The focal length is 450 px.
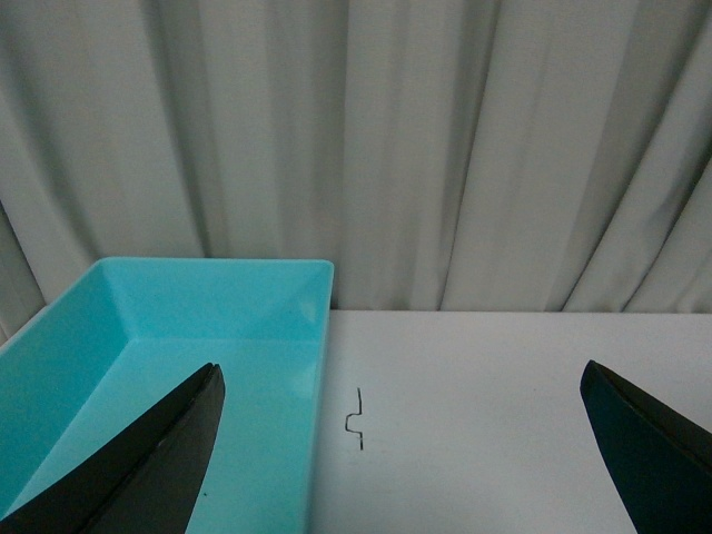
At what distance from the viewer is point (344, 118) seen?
1.369 ft

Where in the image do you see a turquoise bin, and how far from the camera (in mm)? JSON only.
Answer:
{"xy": [168, 356], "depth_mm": 472}

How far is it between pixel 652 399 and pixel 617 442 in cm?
1.1

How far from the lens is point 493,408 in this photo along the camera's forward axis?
42.6 cm

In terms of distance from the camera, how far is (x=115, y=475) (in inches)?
2.60

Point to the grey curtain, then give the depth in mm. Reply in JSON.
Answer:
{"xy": [356, 146], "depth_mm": 430}

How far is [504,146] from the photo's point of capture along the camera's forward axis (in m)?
0.426

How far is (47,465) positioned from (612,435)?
42.0 centimetres

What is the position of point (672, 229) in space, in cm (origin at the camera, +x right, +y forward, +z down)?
(35.8, 49.7, -4.9)

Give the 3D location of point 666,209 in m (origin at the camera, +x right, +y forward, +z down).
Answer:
(0.341, 0.481, -0.070)

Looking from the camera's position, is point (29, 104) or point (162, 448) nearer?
point (162, 448)

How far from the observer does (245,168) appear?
0.440 m

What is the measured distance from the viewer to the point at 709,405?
17.12 inches

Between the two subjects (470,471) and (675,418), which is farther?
(470,471)

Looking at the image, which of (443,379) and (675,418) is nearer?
(675,418)

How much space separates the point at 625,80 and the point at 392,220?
257 millimetres

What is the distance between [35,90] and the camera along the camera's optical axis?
1.341 ft

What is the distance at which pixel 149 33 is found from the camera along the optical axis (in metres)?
0.374

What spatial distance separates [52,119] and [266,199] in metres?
0.215
